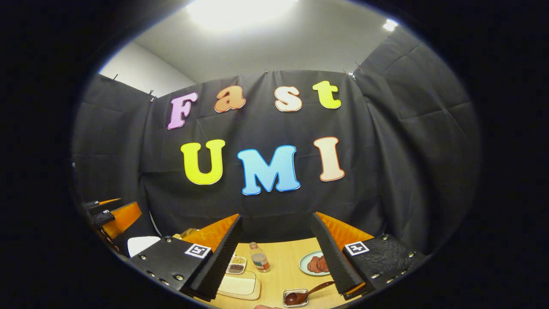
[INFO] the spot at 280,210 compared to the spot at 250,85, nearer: the spot at 280,210
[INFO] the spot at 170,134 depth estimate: 84.3cm
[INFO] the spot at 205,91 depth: 93.3cm
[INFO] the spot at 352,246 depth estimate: 6.1cm
